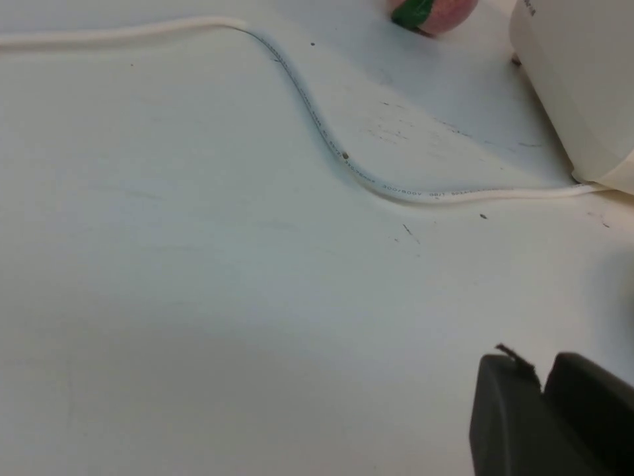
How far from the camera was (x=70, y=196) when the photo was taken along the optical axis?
0.240m

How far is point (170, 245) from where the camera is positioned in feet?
0.801

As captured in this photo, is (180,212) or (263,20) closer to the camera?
(180,212)

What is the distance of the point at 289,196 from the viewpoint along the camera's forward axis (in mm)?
296

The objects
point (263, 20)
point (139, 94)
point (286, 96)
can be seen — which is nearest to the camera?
point (139, 94)

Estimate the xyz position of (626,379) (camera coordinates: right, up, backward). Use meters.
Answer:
(0.156, -0.072, -0.305)

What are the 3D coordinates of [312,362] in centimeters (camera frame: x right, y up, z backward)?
(-0.2, -4.9, -23.4)

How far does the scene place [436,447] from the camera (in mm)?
232

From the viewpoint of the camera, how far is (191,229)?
25.5 cm

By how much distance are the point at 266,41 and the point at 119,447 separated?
28.3 centimetres

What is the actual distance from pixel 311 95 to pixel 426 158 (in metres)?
0.082

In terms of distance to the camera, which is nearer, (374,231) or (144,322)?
(144,322)

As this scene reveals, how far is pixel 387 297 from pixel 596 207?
0.739 feet

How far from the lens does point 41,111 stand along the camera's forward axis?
10.44 inches

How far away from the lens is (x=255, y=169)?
0.983 ft

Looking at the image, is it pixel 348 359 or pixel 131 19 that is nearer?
pixel 348 359

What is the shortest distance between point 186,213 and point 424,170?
0.165 metres

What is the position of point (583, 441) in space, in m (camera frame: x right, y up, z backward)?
(0.043, -0.033, -0.098)

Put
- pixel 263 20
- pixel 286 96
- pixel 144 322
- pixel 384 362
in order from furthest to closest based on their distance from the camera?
pixel 263 20
pixel 286 96
pixel 384 362
pixel 144 322

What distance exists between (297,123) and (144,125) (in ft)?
0.300

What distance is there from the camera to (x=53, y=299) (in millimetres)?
207

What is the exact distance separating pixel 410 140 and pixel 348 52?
93mm

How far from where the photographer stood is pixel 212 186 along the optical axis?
278 millimetres
